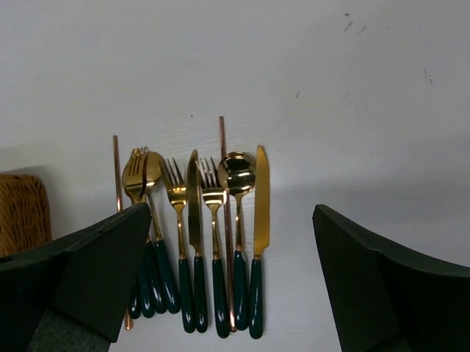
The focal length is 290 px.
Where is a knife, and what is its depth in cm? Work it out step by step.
Pixel: (261, 183)
Opposite edges: (255, 338), (265, 153)
Size in pixels = sqrt((265 - 255)^2 + (338 - 153)^2) = 185 px
True size ≈ 18.8 cm
Distance = focal length * true size / size in pixels = 290 * 18.8 / 185 = 29.5 cm
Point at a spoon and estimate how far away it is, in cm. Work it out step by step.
Pixel: (236, 169)
Opposite edges: (236, 152), (236, 327)
Size in pixels = 327 - 152 = 175 px
True size ≈ 18.0 cm
Distance = focal length * true size / size in pixels = 290 * 18.0 / 175 = 29.8 cm
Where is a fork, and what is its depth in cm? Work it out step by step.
Pixel: (214, 196)
Opposite edges: (210, 166), (229, 333)
Size in pixels = sqrt((229 - 210)^2 + (333 - 166)^2) = 168 px
True size ≈ 17.7 cm
Distance = focal length * true size / size in pixels = 290 * 17.7 / 168 = 30.6 cm
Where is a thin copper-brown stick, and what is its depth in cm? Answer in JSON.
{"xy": [228, 219], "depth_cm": 30.8}
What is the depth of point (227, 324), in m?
0.299
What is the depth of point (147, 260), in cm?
32.1
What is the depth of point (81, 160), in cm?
36.0
